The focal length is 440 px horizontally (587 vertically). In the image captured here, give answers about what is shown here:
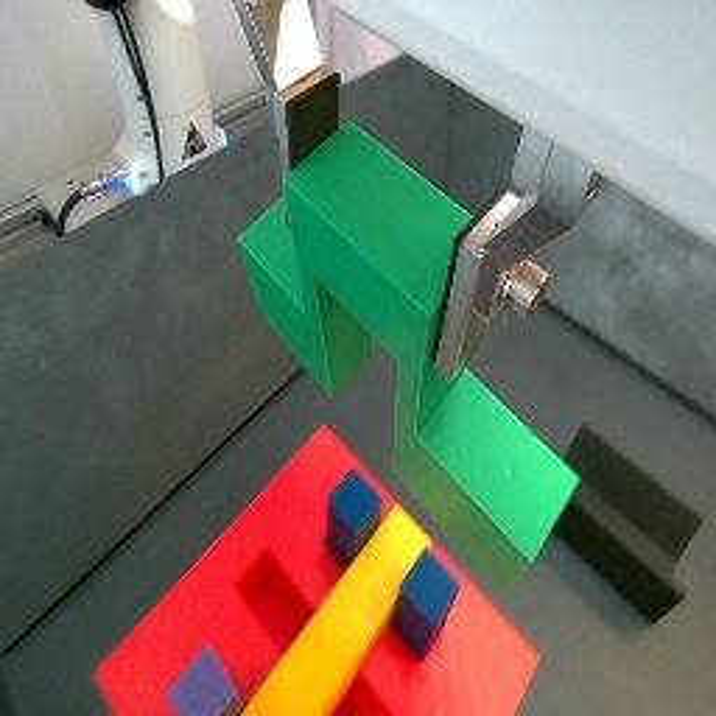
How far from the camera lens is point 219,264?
466 millimetres

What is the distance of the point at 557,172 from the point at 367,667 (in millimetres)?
301

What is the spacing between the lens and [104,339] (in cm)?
40.2

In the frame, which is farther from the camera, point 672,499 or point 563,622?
point 672,499

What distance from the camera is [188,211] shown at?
1.467ft

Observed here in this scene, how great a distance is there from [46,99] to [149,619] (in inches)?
25.66

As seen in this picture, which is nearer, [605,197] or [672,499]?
[672,499]

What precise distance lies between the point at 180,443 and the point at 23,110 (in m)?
0.522

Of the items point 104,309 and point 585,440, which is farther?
point 585,440

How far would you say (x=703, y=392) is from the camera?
514mm

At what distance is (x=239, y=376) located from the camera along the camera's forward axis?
47.6 cm

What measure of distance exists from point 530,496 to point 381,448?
12.44 inches

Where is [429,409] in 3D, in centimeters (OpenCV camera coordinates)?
(3.1, 1.4, 17.3)

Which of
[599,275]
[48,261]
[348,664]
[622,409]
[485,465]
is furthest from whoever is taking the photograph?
[599,275]

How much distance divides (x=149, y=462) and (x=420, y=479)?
1.050 ft

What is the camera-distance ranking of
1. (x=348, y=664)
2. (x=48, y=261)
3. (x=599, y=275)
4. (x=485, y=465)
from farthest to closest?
(x=599, y=275) > (x=48, y=261) > (x=348, y=664) > (x=485, y=465)

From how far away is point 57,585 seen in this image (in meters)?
0.376

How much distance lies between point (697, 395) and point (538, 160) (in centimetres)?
56.6

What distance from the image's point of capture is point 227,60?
2.925 feet

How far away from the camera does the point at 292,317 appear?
222 mm

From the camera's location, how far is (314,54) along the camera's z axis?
0.150m

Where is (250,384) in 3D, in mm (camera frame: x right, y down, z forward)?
(-109, 19, 483)

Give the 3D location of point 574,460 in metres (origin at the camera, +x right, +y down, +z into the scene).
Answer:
(0.238, 0.079, 0.460)
